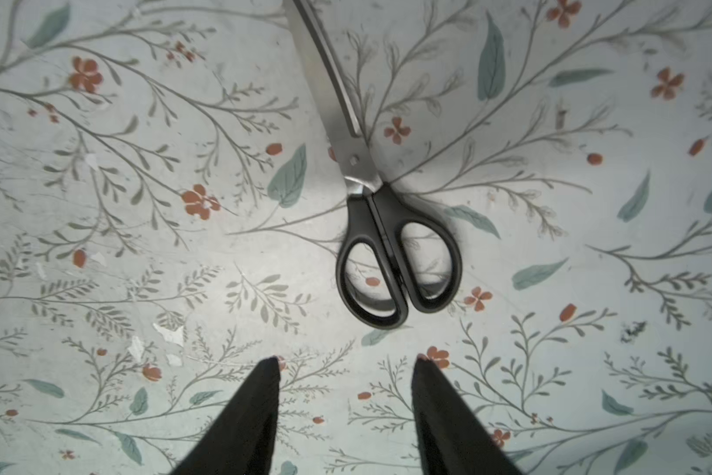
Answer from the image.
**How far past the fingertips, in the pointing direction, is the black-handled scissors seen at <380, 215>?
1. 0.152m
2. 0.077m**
2

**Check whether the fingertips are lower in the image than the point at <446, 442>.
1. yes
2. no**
2

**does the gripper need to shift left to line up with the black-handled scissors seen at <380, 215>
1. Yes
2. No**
2

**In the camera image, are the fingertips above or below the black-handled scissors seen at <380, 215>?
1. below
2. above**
1

